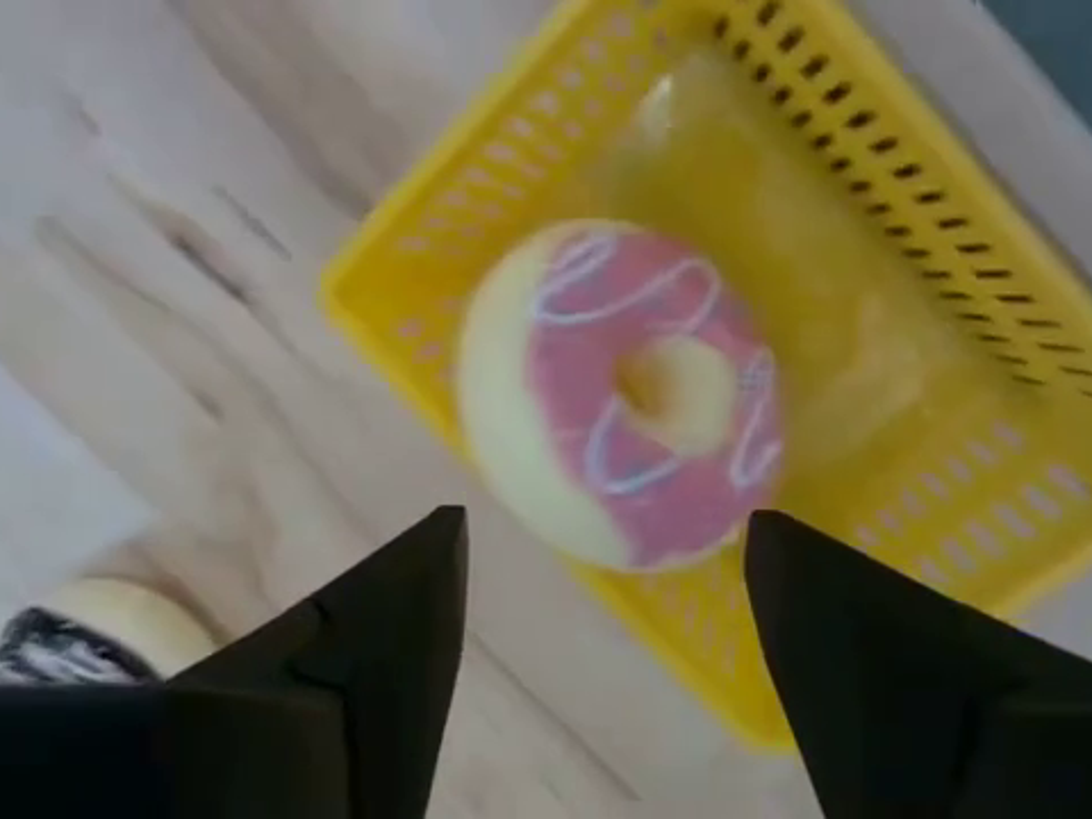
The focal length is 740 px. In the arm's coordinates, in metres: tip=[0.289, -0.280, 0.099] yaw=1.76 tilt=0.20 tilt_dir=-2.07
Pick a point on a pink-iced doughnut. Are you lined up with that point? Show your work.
Pink-iced doughnut: pixel (624, 419)
Where the gripper would land: (624, 461)
Offset right in the image ≈ -0.001 m
Offset up in the image ≈ 0.007 m
Image right, in the arm's axes = (cos(yaw), sin(yaw)) = (cos(1.76), sin(1.76)) = (-0.188, 0.982)
Image up, in the arm's axes = (-sin(yaw), cos(yaw)) = (-0.982, -0.188)
Move = offset right × image right + offset up × image up = -0.001 × (-0.188, 0.982) + 0.007 × (-0.982, -0.188) = (-0.007, -0.002) m
Target = tip + move = (0.289, -0.280) + (-0.007, -0.002) = (0.282, -0.282) m
Distance to move = √((-0.007)² + (-0.002)²) = 0.007 m
Lined up (within 0.02 m)? 0.007 < 0.02, so yes
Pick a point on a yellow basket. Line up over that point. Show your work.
Yellow basket: pixel (949, 390)
Where the gripper would land: (624, 461)
Offset right in the image ≈ 0.084 m
Offset up in the image ≈ 0.005 m
Image right, in the arm's axes = (cos(yaw), sin(yaw)) = (cos(1.76), sin(1.76)) = (-0.188, 0.982)
Image up, in the arm's axes = (-sin(yaw), cos(yaw)) = (-0.982, -0.188)
Move = offset right × image right + offset up × image up = 0.084 × (-0.188, 0.982) + 0.005 × (-0.982, -0.188) = (-0.021, 0.082) m
Target = tip + move = (0.289, -0.280) + (-0.021, 0.082) = (0.268, -0.198) m
Distance to move = √((-0.021)² + 0.082²) = 0.085 m
Lined up already (within 0.02 m)? 0.085 ≥ 0.02, so no
